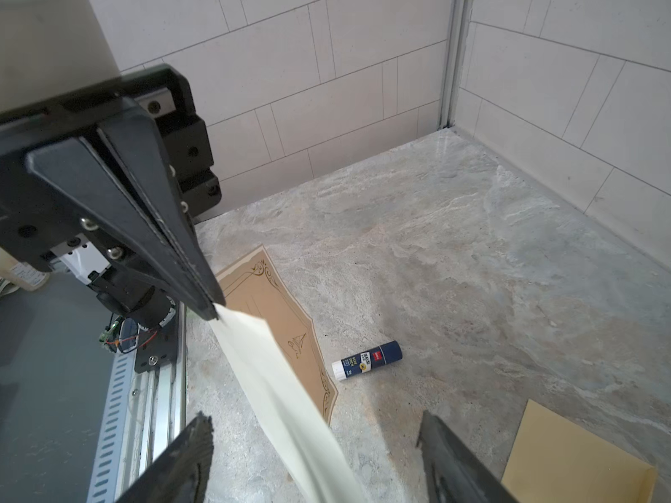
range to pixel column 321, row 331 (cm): 45.0
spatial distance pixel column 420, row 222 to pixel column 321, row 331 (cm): 28.4
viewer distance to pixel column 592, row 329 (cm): 40.0
